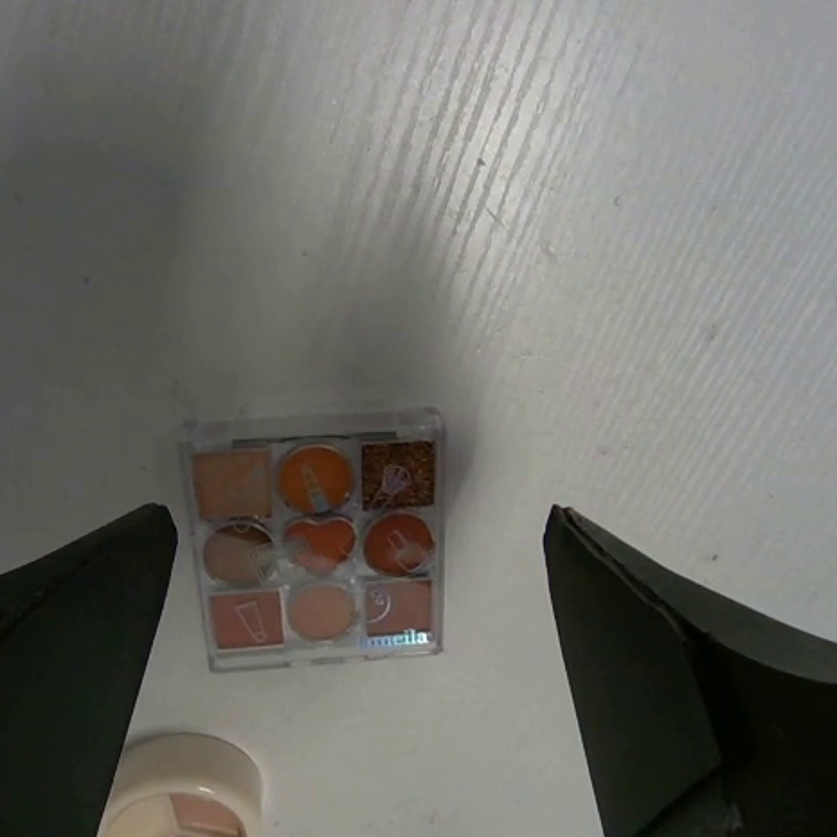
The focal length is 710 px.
If the image were flipped so that left becomes right, which side of the square palette at x=317, y=542 would the round compact at x=180, y=812 be on, right or left?
Answer:
Right.
Would a gripper moving from the square palette at x=317, y=542 to the round compact at x=180, y=812 need to go rightward in the frame?
Answer:
No.
